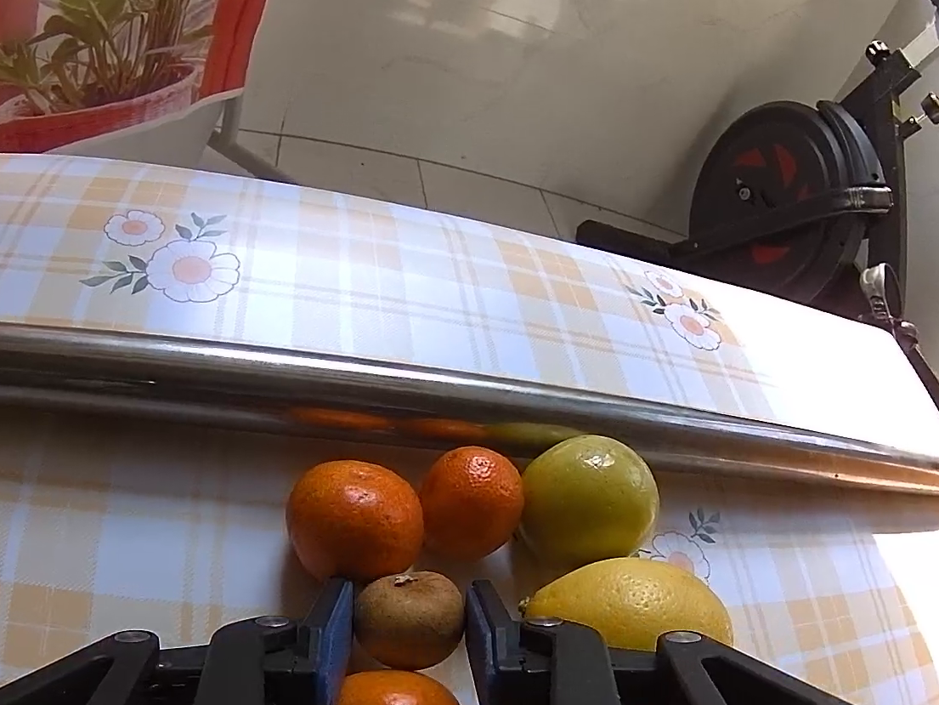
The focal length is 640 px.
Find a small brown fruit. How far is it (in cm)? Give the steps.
Location: (409, 620)
Endpoints: (409, 571), (409, 670)
Size in the image = 670 − 571 = 99 px
Real size ≈ 2.4 cm
Distance = focal length × real size ÷ size in the image = 640 × 2.4 ÷ 99 = 15.5 cm
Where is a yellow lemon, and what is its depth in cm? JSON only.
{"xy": [629, 604], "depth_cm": 15.5}
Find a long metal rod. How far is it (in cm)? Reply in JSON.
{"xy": [332, 377], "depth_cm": 19.6}
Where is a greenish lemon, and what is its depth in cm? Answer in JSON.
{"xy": [588, 500], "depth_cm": 18.5}
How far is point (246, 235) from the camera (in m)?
0.266
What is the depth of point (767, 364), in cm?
34.3
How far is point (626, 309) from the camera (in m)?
0.322
